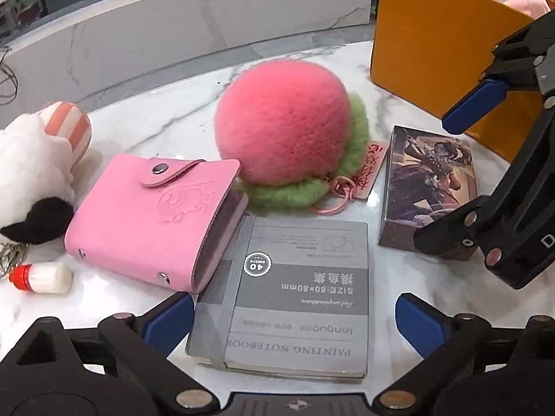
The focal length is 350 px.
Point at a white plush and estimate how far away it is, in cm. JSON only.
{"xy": [22, 171], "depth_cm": 16.5}
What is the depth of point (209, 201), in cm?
16.9
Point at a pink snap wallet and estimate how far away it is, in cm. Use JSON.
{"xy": [152, 217], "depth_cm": 17.2}
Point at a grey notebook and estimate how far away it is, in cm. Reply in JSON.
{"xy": [291, 292], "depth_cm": 16.5}
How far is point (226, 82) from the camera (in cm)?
31.9
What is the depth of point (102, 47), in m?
1.005
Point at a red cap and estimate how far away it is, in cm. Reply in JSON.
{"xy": [20, 277], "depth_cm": 16.3}
